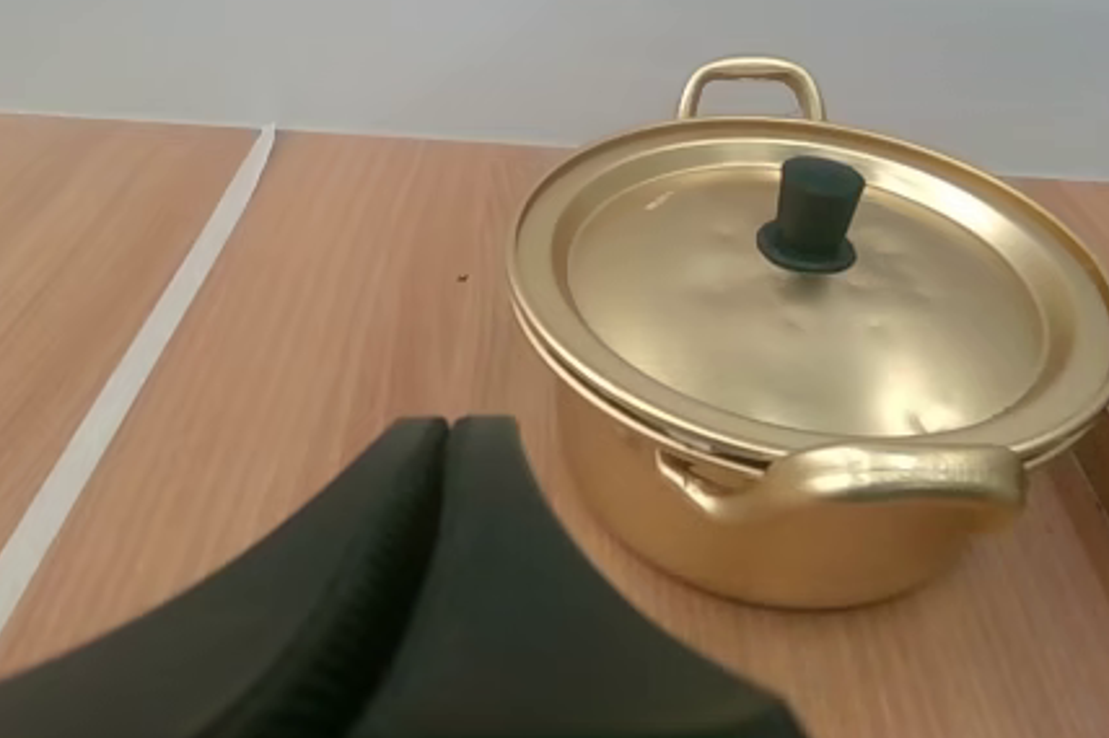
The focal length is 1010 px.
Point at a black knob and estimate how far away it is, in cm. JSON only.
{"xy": [814, 213], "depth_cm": 27.6}
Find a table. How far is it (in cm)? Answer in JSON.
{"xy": [42, 296], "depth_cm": 37.6}
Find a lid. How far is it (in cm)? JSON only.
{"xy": [817, 301], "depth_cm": 27.1}
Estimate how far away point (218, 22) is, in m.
0.473
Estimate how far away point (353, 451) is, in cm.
31.5
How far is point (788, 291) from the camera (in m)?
0.274
